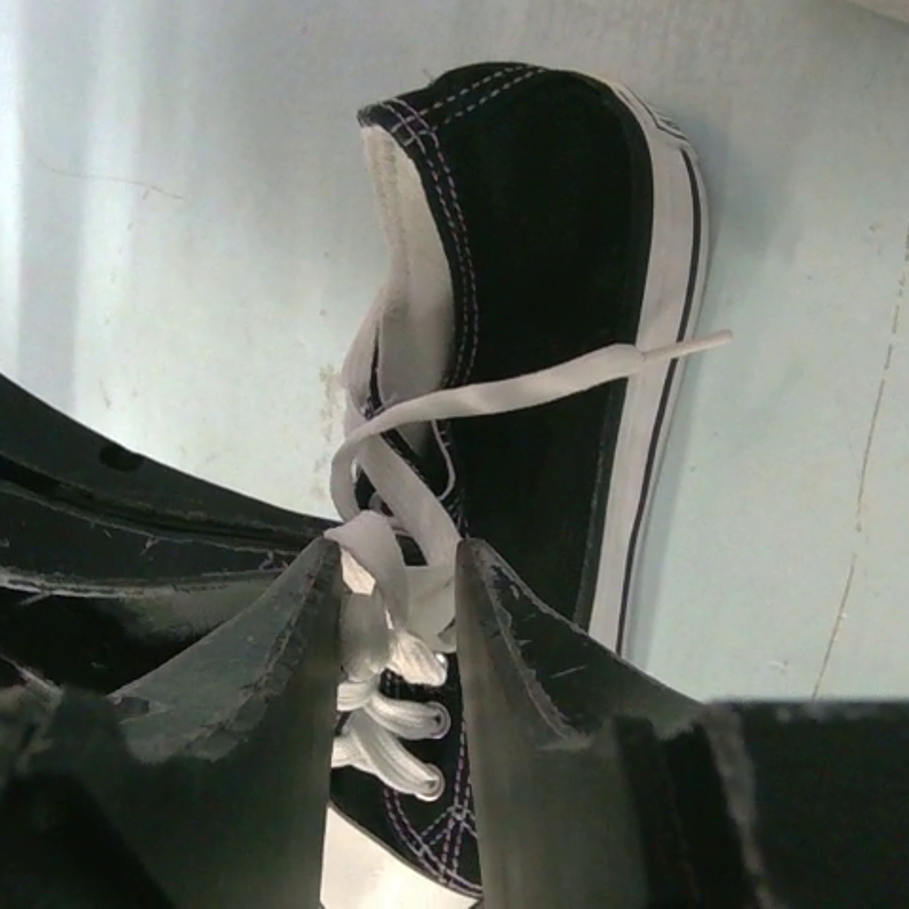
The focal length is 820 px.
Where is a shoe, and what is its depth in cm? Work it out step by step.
Pixel: (512, 370)
Opposite edges: (332, 466), (647, 492)
Size in pixels = √((647 - 332)² + (492 - 466)²) = 316 px
Real size ≈ 7.3 cm
Distance from the camera = focal length × real size / size in pixels = 820 × 7.3 / 316 = 18.9 cm
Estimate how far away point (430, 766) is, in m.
0.217
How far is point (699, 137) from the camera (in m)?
0.179
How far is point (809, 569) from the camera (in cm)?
17.5
